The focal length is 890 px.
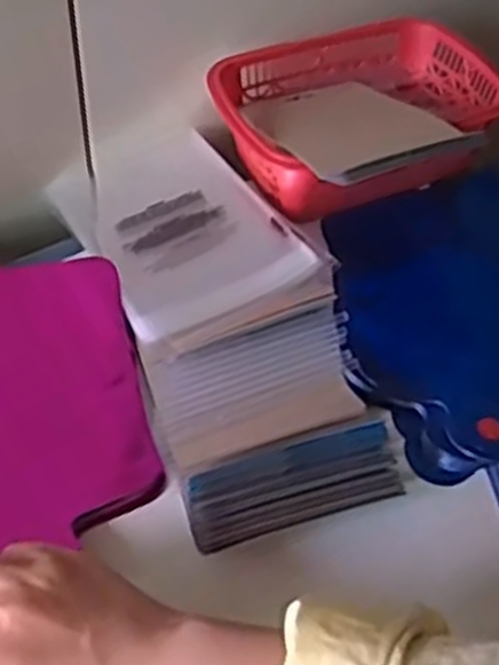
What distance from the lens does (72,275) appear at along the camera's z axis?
1.996 feet

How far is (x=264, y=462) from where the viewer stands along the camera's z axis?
1.672 feet

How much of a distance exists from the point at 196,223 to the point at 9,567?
293mm

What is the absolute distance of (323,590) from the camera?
1.647 feet

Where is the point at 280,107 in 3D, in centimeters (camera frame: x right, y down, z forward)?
(2.5, -17.7, 68.1)

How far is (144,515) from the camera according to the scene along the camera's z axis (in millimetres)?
517

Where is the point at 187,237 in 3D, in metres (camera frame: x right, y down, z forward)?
(-0.043, -0.069, 0.635)

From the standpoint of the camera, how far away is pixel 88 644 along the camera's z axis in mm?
399

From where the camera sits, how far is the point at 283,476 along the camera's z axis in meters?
0.509

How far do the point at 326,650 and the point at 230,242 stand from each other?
1.065ft

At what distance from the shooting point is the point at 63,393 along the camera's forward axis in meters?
0.560

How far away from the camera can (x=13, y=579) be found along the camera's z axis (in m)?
0.415

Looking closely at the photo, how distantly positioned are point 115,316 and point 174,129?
0.204 metres

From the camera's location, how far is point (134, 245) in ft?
2.074

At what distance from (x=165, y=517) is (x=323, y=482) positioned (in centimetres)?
8.8

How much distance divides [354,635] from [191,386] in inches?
8.26

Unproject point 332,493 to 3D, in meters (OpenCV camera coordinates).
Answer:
(0.047, 0.085, 0.512)
